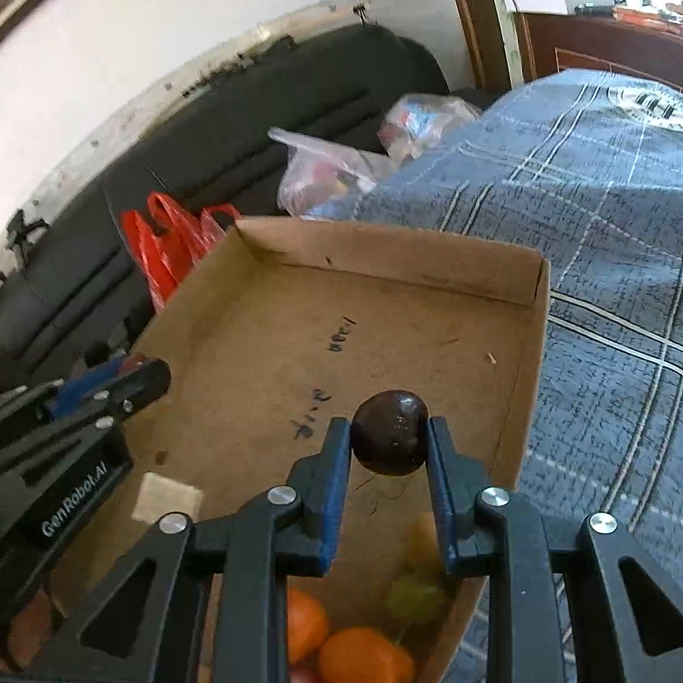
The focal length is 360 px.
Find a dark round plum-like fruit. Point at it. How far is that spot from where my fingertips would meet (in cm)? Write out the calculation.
Where the fingertips would meet: pixel (388, 438), depth ~ 12.9 cm
Dark round plum-like fruit: pixel (390, 440), depth ~ 10.4 cm
Ahead = object depth - fingertip depth = 10.4 - 12.9 = -2.5 cm
Right of the fingertips ~ 0.0 cm
Down from the fingertips ~ -0.6 cm
Distance = sqrt(ahead**2 + right**2 + down**2) = sqrt((-2.5)**2 + 0.0**2 + (-0.6)**2) = 2.6 cm
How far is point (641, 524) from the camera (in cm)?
10.5
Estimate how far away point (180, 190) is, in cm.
76.3
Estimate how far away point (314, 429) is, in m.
0.164
